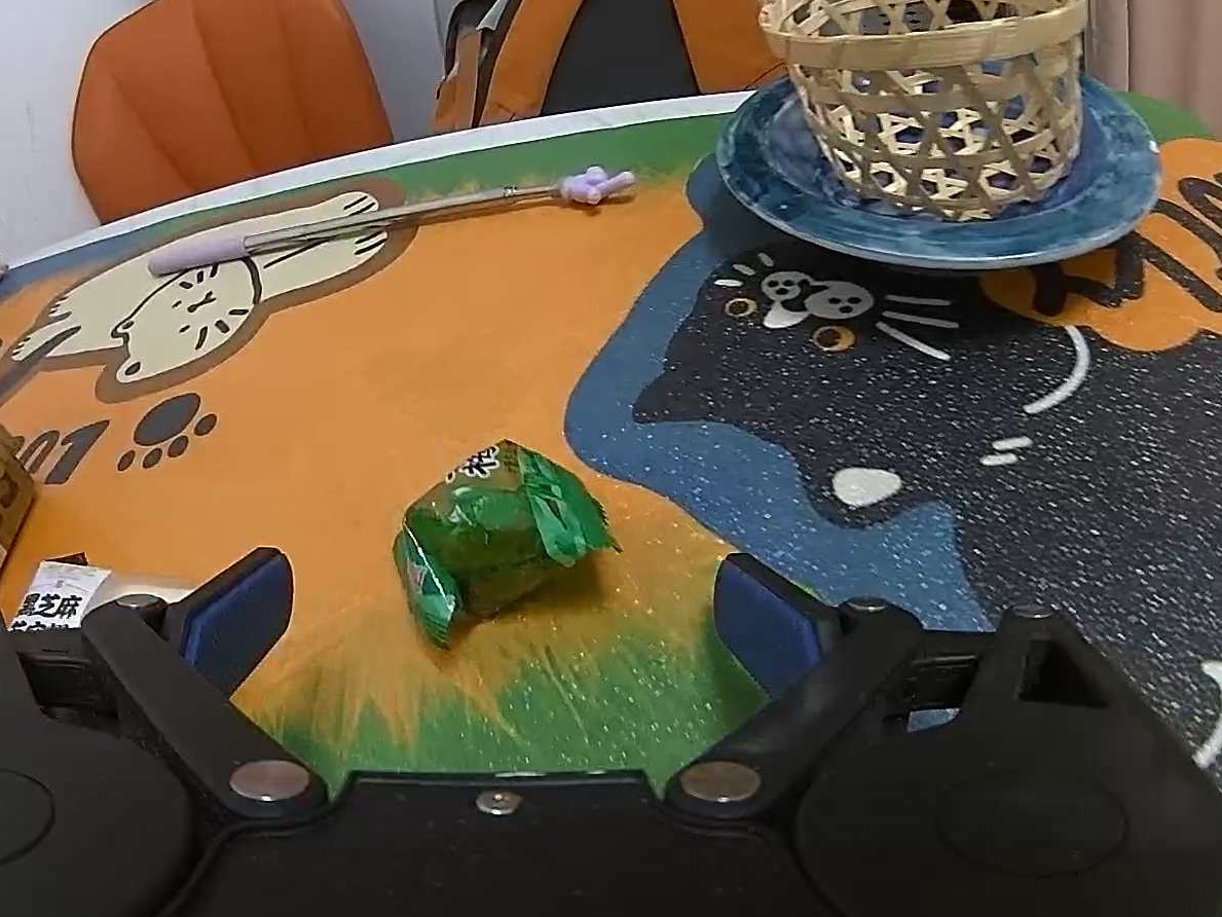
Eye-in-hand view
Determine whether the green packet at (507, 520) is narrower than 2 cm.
no
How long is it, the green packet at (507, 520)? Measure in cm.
I'd guess 4.9 cm.
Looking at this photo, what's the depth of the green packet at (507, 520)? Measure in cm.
Estimated at 17.0 cm.
